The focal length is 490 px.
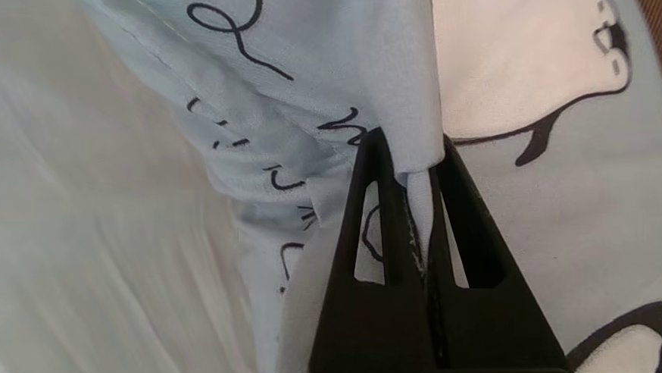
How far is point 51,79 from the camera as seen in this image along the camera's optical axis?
227mm

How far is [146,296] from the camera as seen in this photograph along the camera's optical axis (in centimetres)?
22.4

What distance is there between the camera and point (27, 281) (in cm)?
19.6

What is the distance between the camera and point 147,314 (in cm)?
22.2

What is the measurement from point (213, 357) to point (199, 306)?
0.024 metres

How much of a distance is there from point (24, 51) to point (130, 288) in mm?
114

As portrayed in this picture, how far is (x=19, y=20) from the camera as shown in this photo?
0.225m

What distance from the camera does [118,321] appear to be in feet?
0.699

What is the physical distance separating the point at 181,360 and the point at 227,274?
0.045m

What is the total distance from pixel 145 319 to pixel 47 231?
0.053 meters

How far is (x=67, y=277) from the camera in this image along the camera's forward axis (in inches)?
8.11

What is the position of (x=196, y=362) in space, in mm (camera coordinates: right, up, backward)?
(-59, -78, -228)

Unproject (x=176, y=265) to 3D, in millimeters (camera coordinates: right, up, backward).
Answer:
(-72, -37, -238)

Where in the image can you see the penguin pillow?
[354, 14]

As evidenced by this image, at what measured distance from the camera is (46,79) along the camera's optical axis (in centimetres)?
22.5
